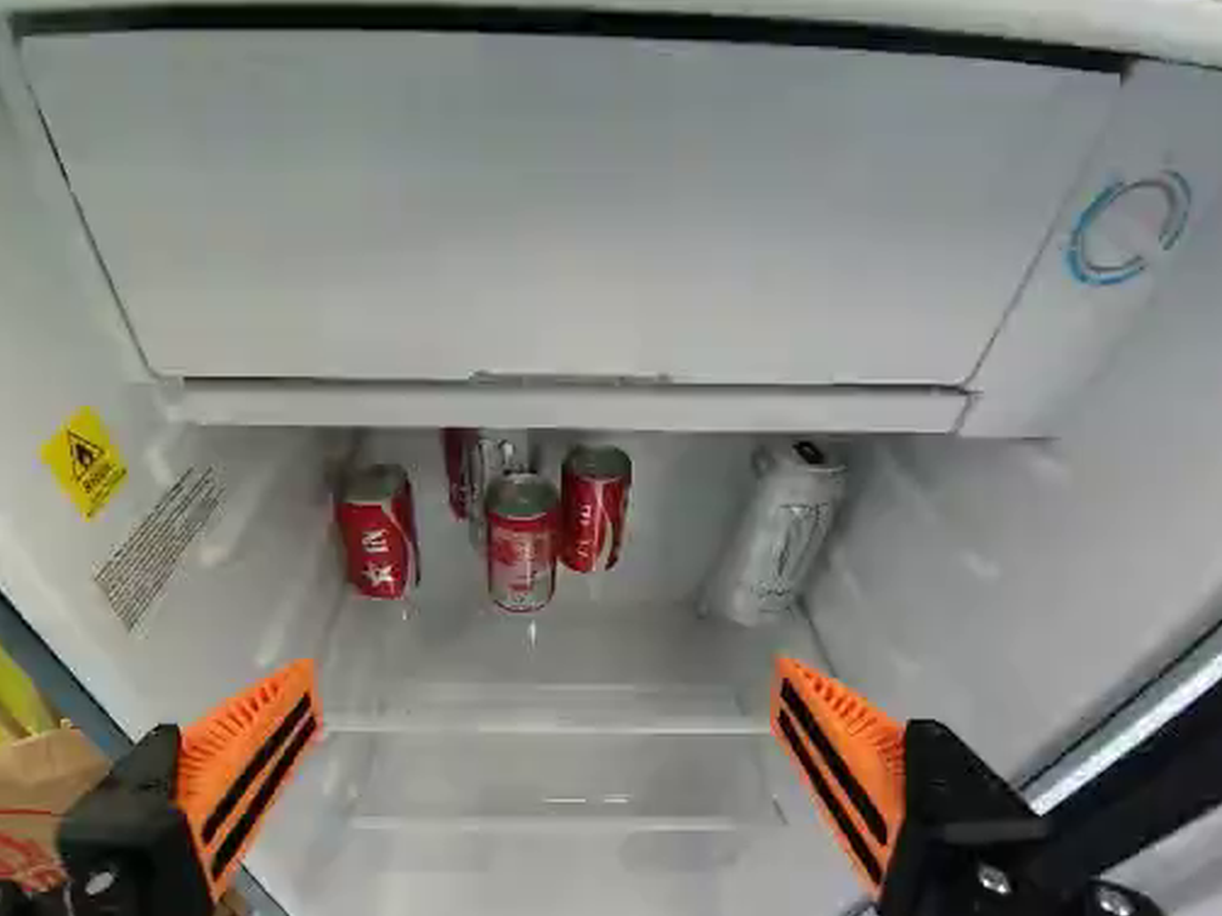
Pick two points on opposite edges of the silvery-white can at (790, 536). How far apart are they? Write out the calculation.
Real size ≈ 6.2 cm
Edge pixels: (739, 517), (823, 549)
Size in the image = sqrt((823 - 739)^2 + (549 - 517)^2) = 90 px
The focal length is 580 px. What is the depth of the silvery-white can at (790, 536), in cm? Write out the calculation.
Depth = focal length * real size / size in the image = 580 * 6.2 / 90 = 40.0 cm
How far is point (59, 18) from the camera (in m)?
0.156
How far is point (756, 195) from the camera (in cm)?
18.5
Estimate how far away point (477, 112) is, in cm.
16.8
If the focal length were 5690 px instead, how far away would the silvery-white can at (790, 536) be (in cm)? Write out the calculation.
Depth = focal length * real size / size in the image = 5690 * 6.2 / 90 = 392.0 cm
